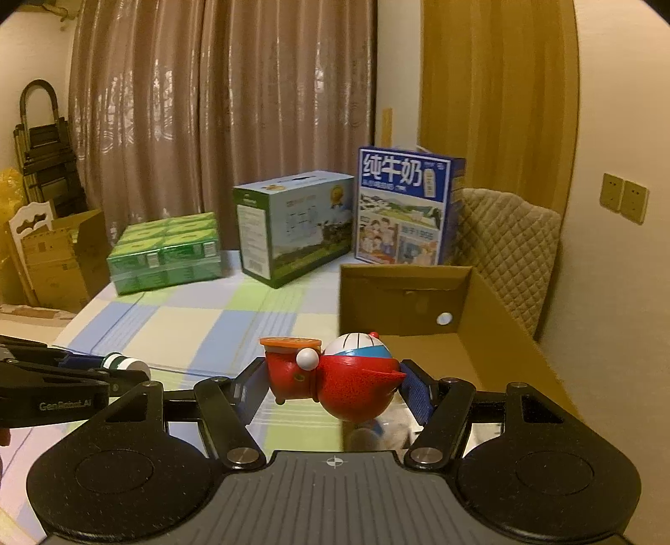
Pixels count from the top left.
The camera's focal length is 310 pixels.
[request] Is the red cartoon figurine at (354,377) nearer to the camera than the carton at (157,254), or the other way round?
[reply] red cartoon figurine
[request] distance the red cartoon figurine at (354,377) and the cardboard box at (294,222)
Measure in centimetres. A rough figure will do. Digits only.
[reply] 54
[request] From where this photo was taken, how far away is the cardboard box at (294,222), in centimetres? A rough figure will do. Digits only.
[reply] 62
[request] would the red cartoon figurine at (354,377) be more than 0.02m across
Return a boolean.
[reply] True
